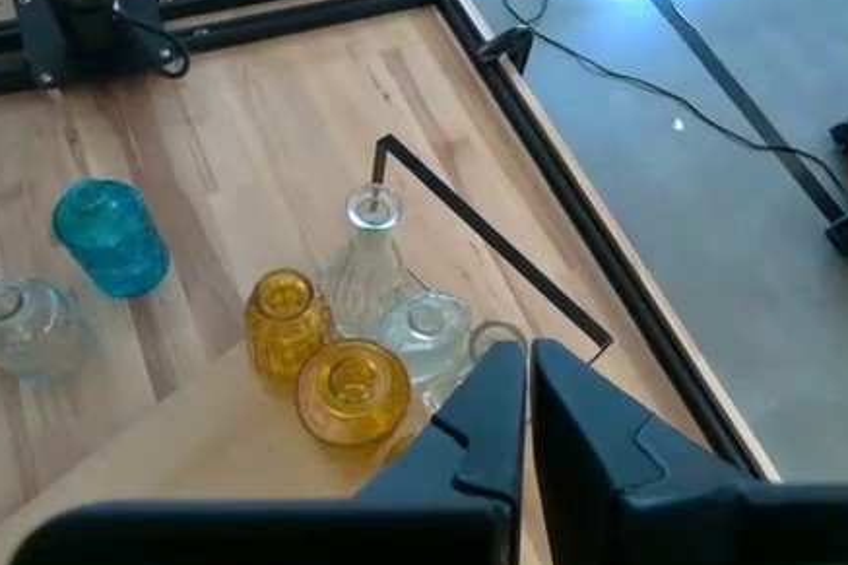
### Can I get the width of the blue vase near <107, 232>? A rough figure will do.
About 0.06 m.

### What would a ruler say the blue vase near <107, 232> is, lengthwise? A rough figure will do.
About 0.10 m.

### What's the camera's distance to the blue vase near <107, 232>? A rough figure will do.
About 0.46 m.

